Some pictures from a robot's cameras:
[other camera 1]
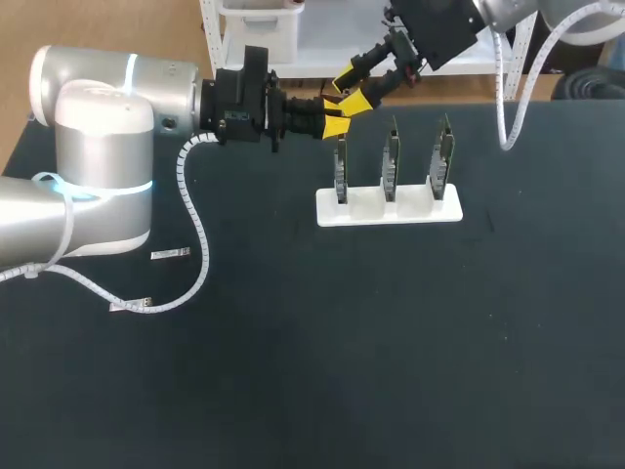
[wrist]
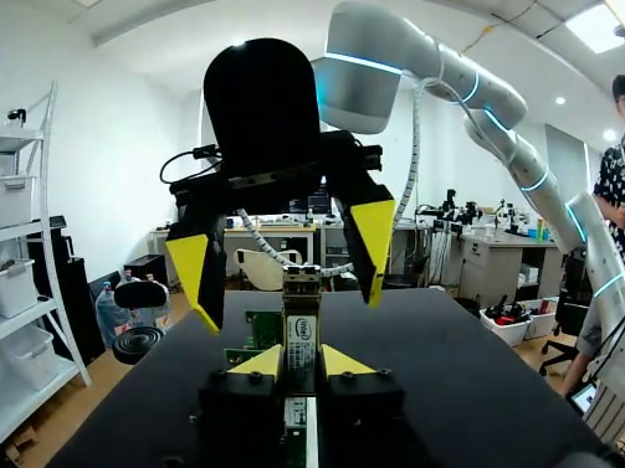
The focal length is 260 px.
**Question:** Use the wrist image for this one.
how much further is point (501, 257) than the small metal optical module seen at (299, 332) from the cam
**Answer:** around 1.49m

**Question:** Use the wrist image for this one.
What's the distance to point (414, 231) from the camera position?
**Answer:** around 2.78m

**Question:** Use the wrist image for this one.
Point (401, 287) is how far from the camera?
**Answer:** around 1.97m

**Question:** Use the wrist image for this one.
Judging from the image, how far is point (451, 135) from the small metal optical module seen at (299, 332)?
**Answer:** around 3.49m

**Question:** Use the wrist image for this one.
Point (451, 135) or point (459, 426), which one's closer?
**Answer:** point (459, 426)

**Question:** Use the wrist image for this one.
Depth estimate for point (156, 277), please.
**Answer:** around 2.17m

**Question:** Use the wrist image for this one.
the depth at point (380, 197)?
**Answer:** around 0.13m

